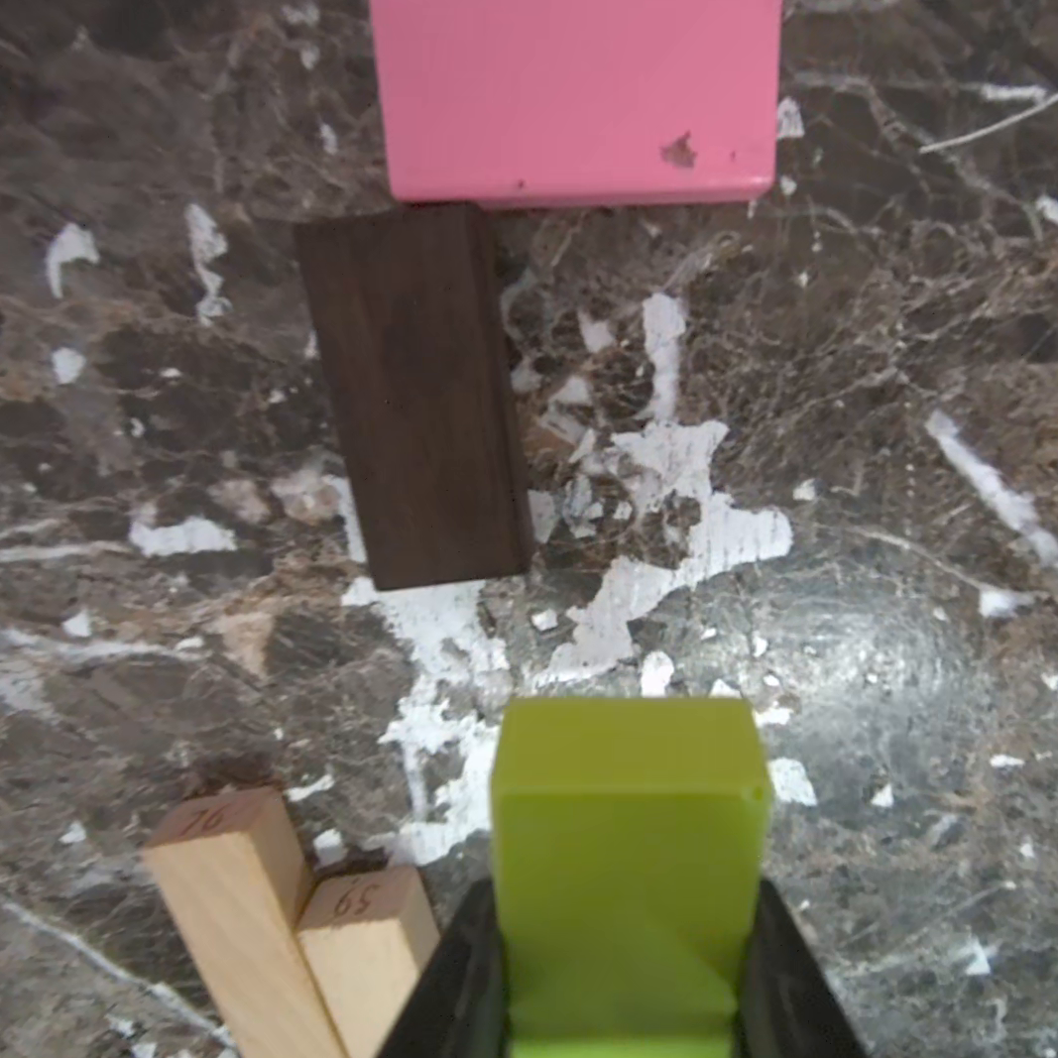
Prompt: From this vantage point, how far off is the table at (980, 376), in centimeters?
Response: 12.9 centimeters

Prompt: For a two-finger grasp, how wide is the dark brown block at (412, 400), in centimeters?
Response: 3.0 centimeters

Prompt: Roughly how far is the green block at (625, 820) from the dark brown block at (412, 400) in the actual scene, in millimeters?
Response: 75 millimeters

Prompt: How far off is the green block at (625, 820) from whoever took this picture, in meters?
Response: 0.072 meters

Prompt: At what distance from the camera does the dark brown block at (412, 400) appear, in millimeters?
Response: 113 millimeters

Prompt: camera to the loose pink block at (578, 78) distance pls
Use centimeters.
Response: 10.0 centimeters

